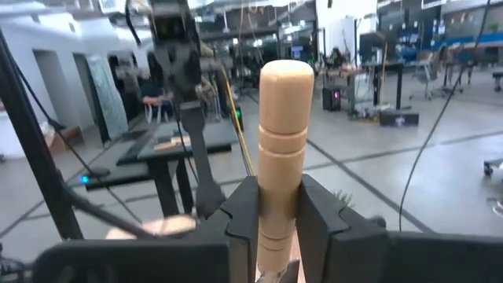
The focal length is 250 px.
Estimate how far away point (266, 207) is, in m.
0.097
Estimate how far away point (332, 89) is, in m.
5.427
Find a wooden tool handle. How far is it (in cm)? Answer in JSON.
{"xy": [287, 77], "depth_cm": 7.3}
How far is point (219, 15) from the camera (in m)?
5.532
